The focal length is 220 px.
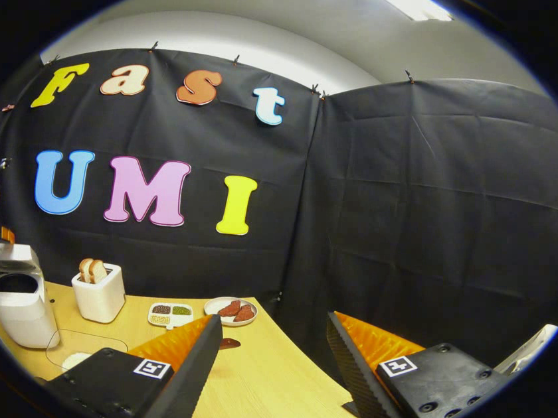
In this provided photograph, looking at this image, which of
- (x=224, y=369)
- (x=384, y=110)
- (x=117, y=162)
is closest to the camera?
(x=224, y=369)

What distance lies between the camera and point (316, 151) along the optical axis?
1.177 meters

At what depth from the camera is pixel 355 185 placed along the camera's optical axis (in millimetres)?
938

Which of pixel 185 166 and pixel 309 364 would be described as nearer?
pixel 309 364

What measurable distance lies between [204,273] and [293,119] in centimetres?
106.0

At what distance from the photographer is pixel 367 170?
89.9cm

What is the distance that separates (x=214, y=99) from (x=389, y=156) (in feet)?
2.845

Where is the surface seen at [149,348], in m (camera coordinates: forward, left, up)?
(0.075, 0.071, -0.085)

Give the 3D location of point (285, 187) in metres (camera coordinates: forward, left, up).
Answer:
(1.137, -0.038, 0.132)

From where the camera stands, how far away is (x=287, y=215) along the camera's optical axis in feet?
3.789

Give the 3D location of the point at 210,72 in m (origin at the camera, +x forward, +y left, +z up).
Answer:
(0.847, 0.348, 0.817)

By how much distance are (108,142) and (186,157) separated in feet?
1.256

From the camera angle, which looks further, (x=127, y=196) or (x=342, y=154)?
(x=342, y=154)

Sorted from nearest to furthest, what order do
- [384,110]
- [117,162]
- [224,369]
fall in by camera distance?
[224,369] < [117,162] < [384,110]

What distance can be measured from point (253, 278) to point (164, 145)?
0.865 meters

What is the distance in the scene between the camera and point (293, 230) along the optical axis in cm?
118.5

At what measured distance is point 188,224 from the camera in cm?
87.5

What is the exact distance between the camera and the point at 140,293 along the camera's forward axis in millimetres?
749

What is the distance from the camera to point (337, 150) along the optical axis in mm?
1054

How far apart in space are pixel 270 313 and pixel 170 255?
28.40 inches

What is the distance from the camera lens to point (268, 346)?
52.2cm

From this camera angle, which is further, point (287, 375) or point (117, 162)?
point (117, 162)

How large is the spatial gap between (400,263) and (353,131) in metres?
0.752
